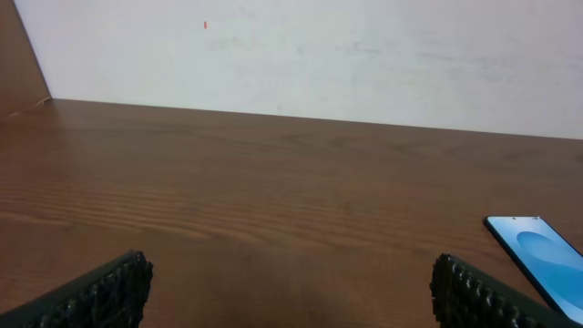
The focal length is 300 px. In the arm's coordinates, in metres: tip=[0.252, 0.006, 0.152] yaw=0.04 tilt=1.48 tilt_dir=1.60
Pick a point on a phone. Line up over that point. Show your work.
Phone: at (547, 259)
Spot straight below the gripper: below the picture
Error right in the picture ~ 0.280 m
Error up in the picture ~ 0.150 m
Picture right, in the arm's axes = (cos(yaw), sin(yaw)) = (cos(0.04), sin(0.04)) = (0.999, 0.040)
Picture up, in the arm's axes = (-sin(yaw), cos(yaw)) = (-0.040, 0.999)
Move = error right * picture right + error up * picture up = 0.280 * (0.999, 0.040) + 0.150 * (-0.040, 0.999) = (0.274, 0.161) m
Target = tip + move = (0.252, 0.006) + (0.274, 0.161) = (0.526, 0.167) m
Length of the move = sqrt(0.274**2 + 0.161**2) = 0.318 m
Lined up to begin with (within 0.02 m)? 0.318 >= 0.02, so no
